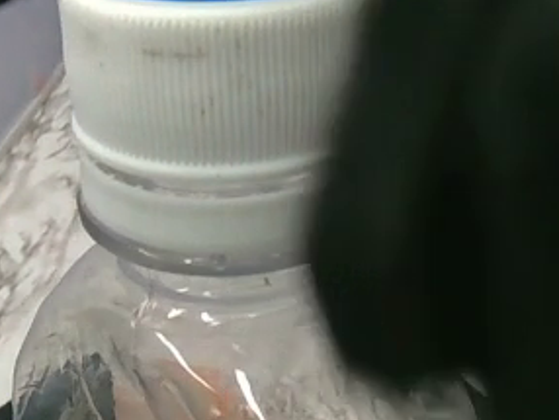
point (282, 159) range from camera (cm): 7
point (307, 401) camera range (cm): 8
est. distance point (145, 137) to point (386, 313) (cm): 3
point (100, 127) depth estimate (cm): 7
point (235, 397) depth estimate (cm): 8
